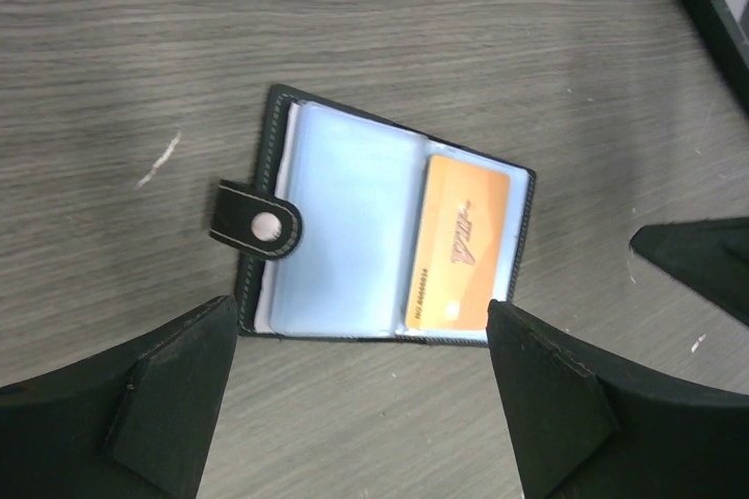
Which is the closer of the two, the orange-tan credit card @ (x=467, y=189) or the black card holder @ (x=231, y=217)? the black card holder
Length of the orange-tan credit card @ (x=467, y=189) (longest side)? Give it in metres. 0.085 metres
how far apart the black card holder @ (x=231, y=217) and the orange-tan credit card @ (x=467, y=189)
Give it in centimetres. 12.3 centimetres
